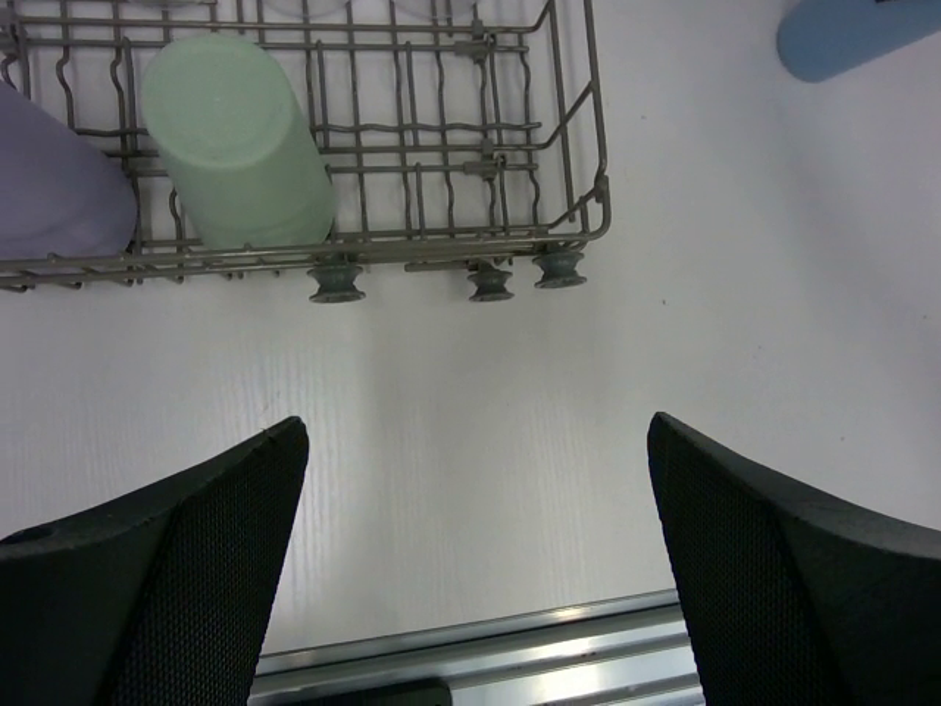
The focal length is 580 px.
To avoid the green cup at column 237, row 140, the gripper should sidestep right.
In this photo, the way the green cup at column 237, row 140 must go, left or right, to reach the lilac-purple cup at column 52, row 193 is left.
